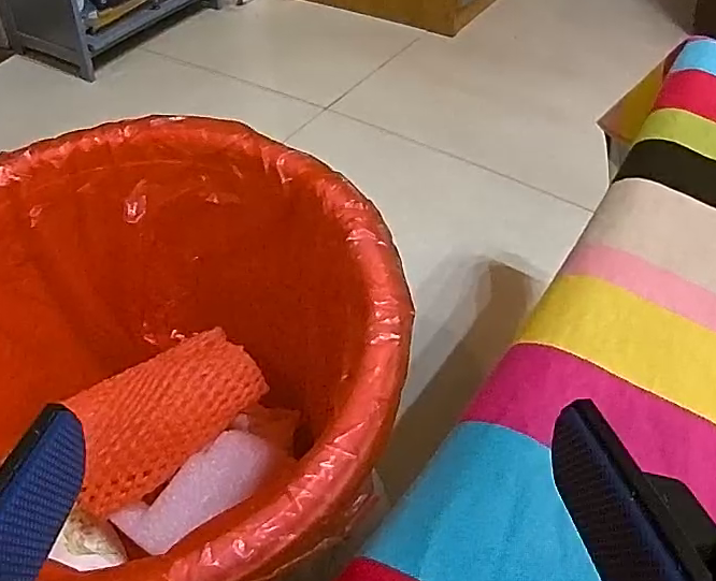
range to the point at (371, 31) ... 133.6 cm
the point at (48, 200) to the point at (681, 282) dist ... 33.4 cm
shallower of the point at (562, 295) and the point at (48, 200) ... The point at (562, 295)
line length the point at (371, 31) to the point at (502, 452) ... 126.6 cm
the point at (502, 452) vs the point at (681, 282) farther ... The point at (681, 282)
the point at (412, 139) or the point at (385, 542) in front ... The point at (385, 542)
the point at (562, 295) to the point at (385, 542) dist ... 13.1 cm
